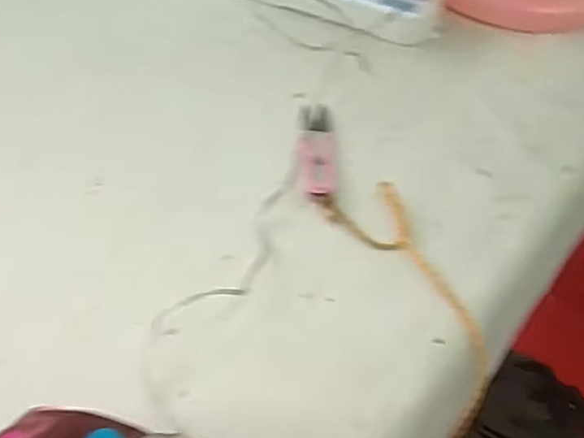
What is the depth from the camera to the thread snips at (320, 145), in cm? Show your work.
Edge pixels: (315, 105), (319, 197)
Physical span across the line of sight ≈ 6.7 cm
Span in the image = √((319 − 315)² + (197 − 105)²) = 92 px
Focal length ≈ 650 px
Depth = focal length × physical span ÷ span in the image = 650 × 6.7 ÷ 92 = 47.3 cm
